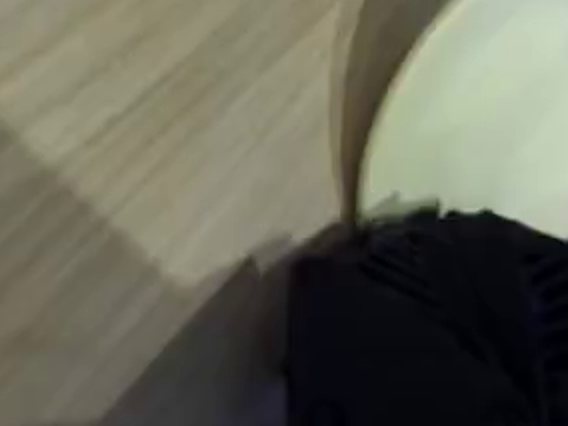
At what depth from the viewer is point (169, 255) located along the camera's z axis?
0.447 feet

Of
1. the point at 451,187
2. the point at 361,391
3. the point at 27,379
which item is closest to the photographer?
the point at 27,379

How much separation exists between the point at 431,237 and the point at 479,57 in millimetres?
48

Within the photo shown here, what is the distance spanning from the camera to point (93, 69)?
0.376ft

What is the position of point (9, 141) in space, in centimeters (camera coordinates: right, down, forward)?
(-4.0, -1.0, 10.4)

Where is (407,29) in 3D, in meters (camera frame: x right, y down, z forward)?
(0.034, -0.051, 0.201)

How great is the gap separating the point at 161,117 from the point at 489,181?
0.11 m

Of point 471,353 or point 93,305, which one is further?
point 471,353

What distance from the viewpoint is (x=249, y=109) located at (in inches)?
5.85

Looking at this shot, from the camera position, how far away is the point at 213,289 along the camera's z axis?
149 millimetres

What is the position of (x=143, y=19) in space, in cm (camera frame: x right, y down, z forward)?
(-2.4, -3.3, 12.1)

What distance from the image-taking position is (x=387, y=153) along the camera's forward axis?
0.18 metres

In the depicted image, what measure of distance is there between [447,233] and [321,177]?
0.110 feet

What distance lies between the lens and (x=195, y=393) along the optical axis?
149mm

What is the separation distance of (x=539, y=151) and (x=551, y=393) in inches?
3.49

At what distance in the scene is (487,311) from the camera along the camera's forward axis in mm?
161

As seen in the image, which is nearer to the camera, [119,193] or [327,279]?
[119,193]

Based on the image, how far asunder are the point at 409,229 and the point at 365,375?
4.9 cm

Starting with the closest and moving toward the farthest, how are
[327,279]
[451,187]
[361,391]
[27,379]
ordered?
[27,379], [361,391], [327,279], [451,187]

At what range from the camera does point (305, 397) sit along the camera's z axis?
0.445 ft

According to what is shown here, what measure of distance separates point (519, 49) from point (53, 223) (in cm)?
13.0

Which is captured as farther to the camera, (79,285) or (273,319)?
(273,319)

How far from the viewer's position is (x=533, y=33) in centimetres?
18.8
